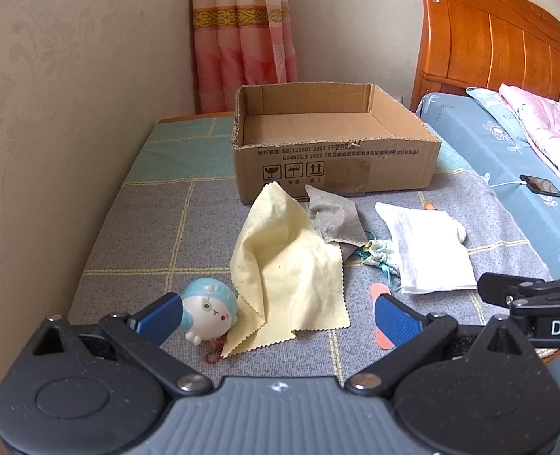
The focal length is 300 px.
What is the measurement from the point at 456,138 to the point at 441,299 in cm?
88.3

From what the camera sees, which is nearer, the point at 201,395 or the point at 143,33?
the point at 201,395

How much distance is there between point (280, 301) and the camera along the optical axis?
0.825ft

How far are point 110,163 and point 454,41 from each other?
1348mm

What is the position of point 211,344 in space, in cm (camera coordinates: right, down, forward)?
(-5.6, 9.6, 22.4)

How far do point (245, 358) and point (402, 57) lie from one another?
1435 millimetres

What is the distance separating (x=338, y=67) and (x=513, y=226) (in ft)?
3.756

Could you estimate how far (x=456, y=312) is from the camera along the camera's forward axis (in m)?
0.236

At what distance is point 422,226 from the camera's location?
0.956ft

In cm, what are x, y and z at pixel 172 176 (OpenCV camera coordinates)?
(-15.4, -7.3, 39.7)

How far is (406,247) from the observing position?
0.266 meters

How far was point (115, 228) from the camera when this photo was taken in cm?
32.4

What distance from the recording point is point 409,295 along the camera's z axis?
25.3 centimetres

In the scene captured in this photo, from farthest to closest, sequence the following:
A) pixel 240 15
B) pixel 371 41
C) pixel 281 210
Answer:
pixel 371 41 > pixel 240 15 > pixel 281 210

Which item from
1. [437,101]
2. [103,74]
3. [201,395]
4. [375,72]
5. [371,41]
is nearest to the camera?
[201,395]

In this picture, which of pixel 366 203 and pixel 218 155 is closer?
pixel 366 203

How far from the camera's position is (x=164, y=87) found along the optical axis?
57.9 centimetres

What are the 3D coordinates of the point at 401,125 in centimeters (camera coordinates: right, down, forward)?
(18.8, -15.9, 41.2)

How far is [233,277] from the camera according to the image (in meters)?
0.256

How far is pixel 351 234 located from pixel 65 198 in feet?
1.036

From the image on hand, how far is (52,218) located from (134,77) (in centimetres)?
31.6

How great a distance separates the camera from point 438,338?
0.249ft

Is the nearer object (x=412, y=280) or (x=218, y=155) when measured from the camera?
(x=412, y=280)
